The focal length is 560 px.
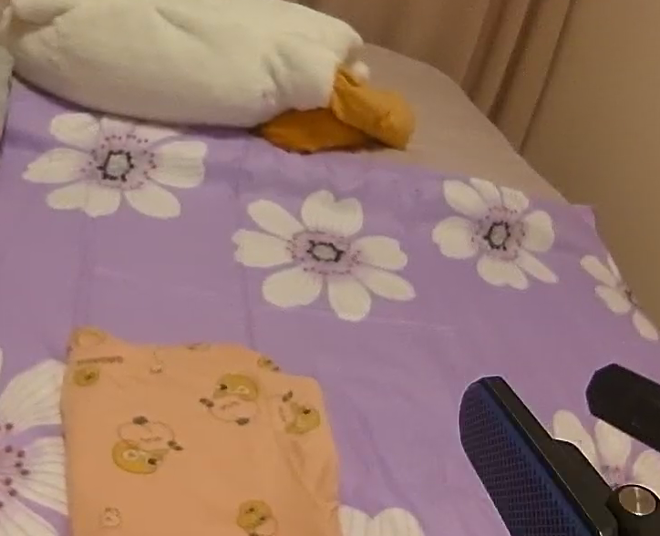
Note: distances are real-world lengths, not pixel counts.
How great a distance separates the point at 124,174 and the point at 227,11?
0.274 meters

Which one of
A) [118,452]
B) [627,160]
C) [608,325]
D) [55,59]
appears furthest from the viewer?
[627,160]

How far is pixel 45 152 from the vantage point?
27.66 inches

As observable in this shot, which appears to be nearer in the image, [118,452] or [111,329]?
[118,452]

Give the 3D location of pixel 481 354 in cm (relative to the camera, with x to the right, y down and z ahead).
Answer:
(18.1, 10.3, 64.9)

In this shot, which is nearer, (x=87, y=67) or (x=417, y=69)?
(x=87, y=67)

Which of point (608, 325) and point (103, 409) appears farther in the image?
point (608, 325)

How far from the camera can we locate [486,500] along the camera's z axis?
45.7 cm

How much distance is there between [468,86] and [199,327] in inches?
57.09

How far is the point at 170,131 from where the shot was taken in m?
0.768

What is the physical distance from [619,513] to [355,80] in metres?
0.781

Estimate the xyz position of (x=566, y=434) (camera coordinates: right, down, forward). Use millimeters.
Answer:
(265, 183, 565)

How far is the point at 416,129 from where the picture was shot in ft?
3.659

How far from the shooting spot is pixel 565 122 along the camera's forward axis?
1.646m

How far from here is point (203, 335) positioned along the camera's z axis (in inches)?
20.85

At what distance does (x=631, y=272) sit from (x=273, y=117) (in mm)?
1075

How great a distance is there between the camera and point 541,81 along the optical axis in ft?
5.611

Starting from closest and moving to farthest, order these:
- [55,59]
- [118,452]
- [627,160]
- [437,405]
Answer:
[118,452] < [437,405] < [55,59] < [627,160]

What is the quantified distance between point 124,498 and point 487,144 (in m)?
1.108

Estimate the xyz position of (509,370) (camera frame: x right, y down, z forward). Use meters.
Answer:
(0.214, 0.122, 0.638)

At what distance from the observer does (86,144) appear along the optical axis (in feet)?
2.372

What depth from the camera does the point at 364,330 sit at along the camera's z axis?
2.031 feet

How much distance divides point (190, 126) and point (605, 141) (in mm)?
1238
